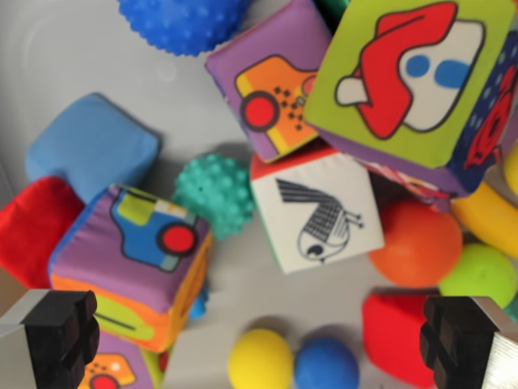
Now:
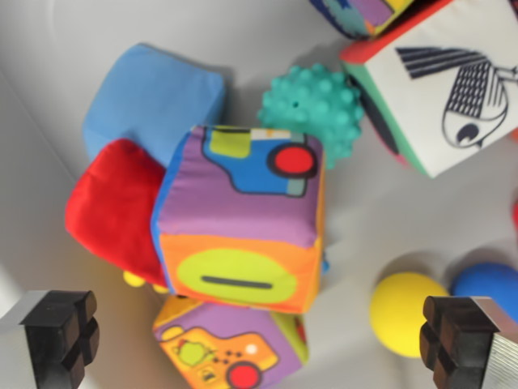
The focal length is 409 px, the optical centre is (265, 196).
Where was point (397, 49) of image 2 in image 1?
[277, 179]
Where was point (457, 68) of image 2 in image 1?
[317, 204]
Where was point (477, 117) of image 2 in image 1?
[324, 242]
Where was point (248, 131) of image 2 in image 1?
[154, 201]
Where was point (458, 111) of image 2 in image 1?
[311, 233]
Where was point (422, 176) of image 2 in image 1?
hidden
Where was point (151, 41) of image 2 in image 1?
[106, 94]
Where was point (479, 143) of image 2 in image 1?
[322, 260]
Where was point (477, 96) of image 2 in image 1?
[326, 227]
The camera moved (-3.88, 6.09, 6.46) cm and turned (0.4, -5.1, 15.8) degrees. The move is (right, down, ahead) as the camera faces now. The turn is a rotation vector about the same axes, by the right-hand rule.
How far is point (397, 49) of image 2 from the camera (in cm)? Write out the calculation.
Same point in image 1: (277, 179)
Lens distortion: small
Without the rotation = (277, 179) rotated by (-0.4, 5.1, -15.8) degrees = (308, 174)
Disparity in y = 174 - 49 = 125 px
Pixels from centre = 174 - 196 = -22 px
Depth = (focal length · move down - pixels from centre · move ahead) / disparity = (409 · 6.09 - (-22) · 6.46) / 125 = (2490.81 - (-142.12)) / 125 = 2632.93 / 125 = 21.1 cm
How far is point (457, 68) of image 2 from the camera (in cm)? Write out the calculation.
Same point in image 1: (317, 204)
Lens distortion: small
Without the rotation = (317, 204) rotated by (-0.4, 5.1, -15.8) degrees = (355, 187)
Disparity in y = 187 - 68 = 119 px
Pixels from centre = 187 - 196 = -9 px
Depth = (focal length · move down - pixels from centre · move ahead) / disparity = (409 · 6.09 - (-9) · 6.46) / 119 = (2490.81 - (-58.14)) / 119 = 2548.95 / 119 = 21.4 cm
